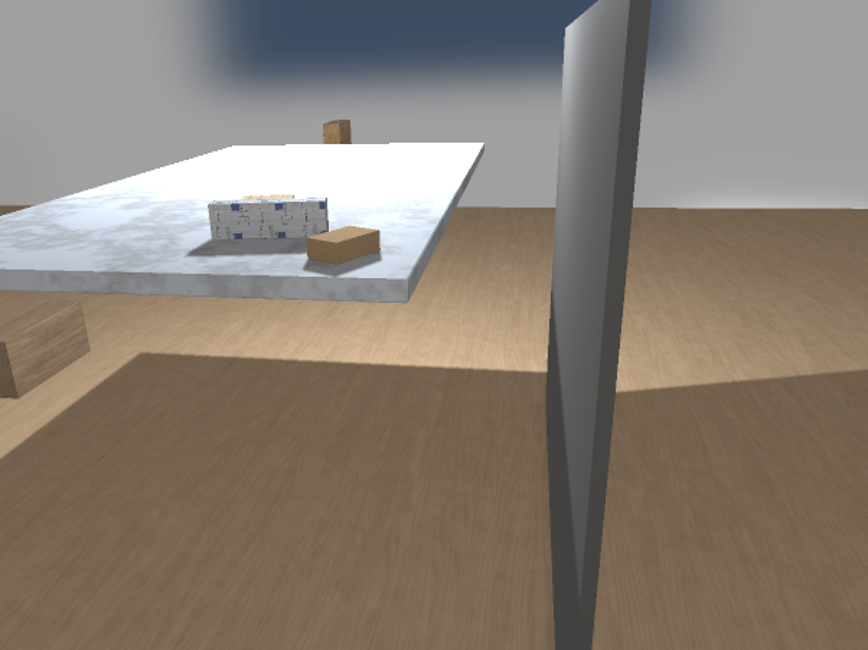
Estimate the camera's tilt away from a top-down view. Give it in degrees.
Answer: 70
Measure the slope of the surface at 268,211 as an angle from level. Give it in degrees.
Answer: 89
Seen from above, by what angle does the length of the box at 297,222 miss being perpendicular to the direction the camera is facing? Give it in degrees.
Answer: 2
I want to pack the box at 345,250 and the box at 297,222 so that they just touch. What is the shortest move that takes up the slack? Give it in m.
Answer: 0.067
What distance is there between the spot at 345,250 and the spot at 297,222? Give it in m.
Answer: 0.164
